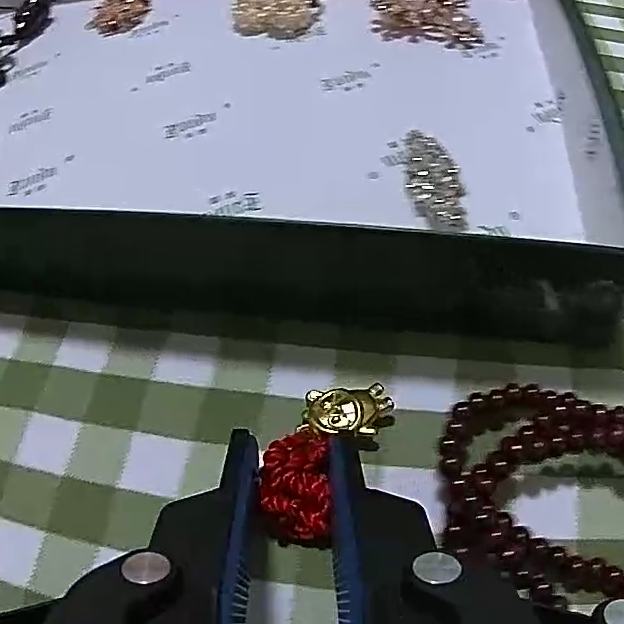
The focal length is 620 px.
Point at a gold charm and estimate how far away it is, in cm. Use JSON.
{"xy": [356, 413], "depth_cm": 13.3}
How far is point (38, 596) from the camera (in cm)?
11.4
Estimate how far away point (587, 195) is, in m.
0.161
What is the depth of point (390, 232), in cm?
11.9
